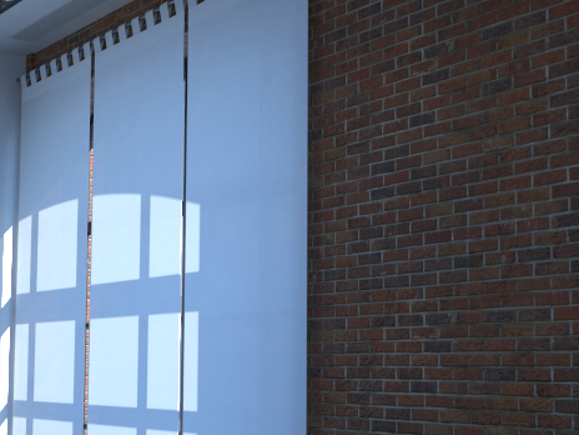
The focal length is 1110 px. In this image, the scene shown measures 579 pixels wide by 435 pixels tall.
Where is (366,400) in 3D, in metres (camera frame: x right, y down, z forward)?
(0.39, 0.94, 5.73)

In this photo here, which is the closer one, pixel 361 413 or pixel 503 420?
pixel 503 420

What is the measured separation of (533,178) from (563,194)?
0.18 m

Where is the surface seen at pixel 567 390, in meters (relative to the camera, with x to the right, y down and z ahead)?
(1.17, 0.73, 4.79)

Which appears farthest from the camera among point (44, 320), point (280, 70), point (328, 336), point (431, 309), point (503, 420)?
point (44, 320)

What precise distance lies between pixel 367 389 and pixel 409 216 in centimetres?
91

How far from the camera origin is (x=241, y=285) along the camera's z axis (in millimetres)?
6536

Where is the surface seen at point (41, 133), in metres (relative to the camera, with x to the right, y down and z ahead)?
(-2.00, -0.69, 8.86)

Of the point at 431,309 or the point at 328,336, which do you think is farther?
the point at 328,336

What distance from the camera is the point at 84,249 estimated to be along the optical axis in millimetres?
8121

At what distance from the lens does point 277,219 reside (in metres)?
6.32

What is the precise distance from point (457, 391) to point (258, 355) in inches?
57.0

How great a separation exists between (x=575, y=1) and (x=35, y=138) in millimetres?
5178

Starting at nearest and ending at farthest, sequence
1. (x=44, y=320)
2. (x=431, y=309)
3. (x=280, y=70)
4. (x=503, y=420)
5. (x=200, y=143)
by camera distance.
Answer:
(x=503, y=420) → (x=431, y=309) → (x=280, y=70) → (x=200, y=143) → (x=44, y=320)

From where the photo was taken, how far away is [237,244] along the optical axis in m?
6.60

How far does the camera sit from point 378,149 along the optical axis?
584cm

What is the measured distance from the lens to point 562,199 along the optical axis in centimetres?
491

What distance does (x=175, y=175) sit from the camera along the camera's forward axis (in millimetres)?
7218

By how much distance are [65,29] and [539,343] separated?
5168 mm

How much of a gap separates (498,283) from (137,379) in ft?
10.1

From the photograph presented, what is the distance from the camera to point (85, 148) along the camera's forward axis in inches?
324

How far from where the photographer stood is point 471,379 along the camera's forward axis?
520 centimetres

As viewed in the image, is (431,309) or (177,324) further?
(177,324)
